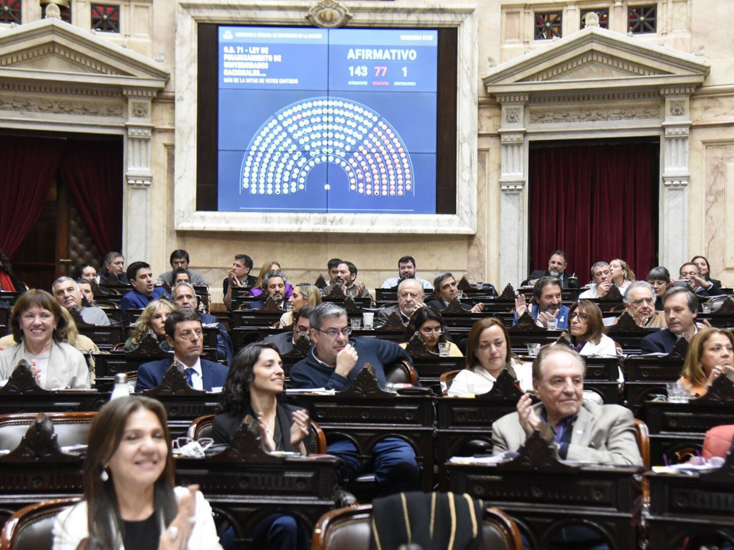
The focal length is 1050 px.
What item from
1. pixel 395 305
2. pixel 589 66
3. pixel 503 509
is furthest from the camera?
pixel 589 66

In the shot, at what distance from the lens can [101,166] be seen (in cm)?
1303

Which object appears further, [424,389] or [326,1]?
[326,1]

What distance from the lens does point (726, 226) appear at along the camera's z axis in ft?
37.9

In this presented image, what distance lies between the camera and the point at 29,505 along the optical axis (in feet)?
10.5

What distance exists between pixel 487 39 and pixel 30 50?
17.3 ft

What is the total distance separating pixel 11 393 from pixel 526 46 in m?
9.05

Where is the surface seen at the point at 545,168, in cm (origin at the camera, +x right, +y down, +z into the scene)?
(220, -131, 1287)

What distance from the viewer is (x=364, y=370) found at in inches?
185

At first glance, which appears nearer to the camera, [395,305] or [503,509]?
[503,509]

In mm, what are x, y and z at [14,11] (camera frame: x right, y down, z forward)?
(-4073, -3049, 12205)

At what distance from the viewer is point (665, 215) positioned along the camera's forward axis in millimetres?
11867

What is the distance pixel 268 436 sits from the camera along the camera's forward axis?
411cm

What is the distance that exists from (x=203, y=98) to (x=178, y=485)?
9.17m

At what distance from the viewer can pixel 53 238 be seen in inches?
519

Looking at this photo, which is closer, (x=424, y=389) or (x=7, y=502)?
(x=7, y=502)

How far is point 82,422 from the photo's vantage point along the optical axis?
13.4 ft

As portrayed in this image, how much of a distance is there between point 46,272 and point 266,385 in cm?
964

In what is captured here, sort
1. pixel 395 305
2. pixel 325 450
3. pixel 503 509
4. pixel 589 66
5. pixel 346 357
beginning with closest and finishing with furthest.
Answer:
pixel 503 509 < pixel 325 450 < pixel 346 357 < pixel 395 305 < pixel 589 66

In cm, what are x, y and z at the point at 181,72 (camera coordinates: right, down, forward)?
(-216, -236, 1227)

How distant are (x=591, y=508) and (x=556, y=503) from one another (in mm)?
112

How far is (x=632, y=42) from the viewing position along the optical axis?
1170 centimetres

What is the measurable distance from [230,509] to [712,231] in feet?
30.3
